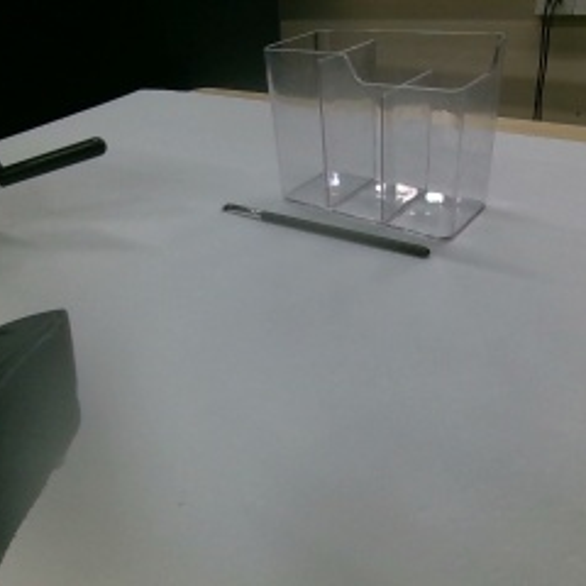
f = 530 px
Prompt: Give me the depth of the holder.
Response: Roughly 28.0 cm

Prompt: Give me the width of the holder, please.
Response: Roughly 13.0 cm

